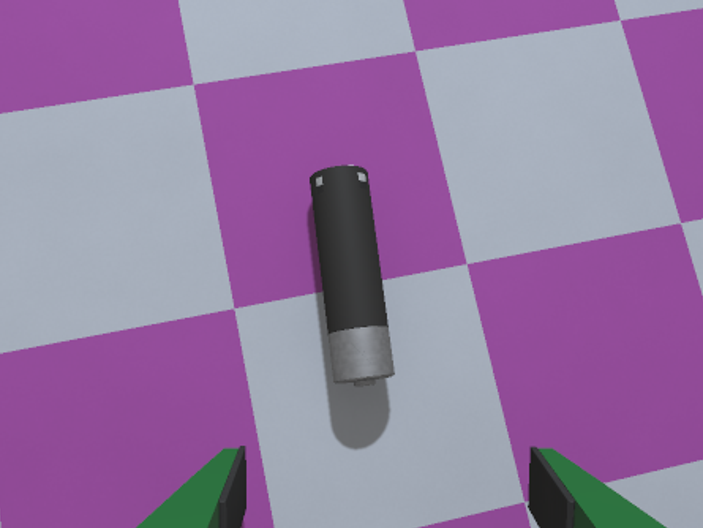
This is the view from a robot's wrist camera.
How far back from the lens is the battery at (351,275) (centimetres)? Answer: 16.5
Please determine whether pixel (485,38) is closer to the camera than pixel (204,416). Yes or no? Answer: No.
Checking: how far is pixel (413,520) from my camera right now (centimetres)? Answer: 16.9
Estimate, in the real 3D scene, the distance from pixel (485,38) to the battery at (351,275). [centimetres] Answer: 8.0
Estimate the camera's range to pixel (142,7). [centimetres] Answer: 19.0
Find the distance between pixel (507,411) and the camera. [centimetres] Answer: 17.7
